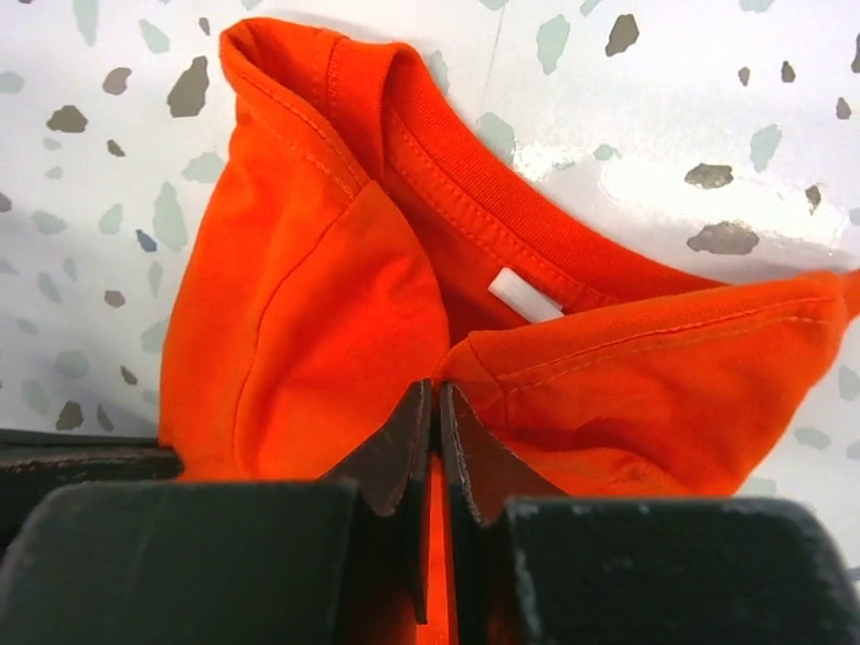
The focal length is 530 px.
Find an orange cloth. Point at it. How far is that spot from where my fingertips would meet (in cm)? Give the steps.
Where the fingertips would meet: pixel (435, 394), depth ~ 14.9 cm
Orange cloth: pixel (363, 222), depth ~ 16.3 cm
Forward = object depth - fingertip depth = 16.3 - 14.9 = 1.4 cm
Right of the fingertips ~ -2.2 cm
Down from the fingertips ~ -5.1 cm
Straight-line distance = sqrt(forward**2 + right**2 + down**2) = sqrt(1.4**2 + (-2.2)**2 + (-5.1)**2) = 5.7 cm
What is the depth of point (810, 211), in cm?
16.4
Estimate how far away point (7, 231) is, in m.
0.23
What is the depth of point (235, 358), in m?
0.20
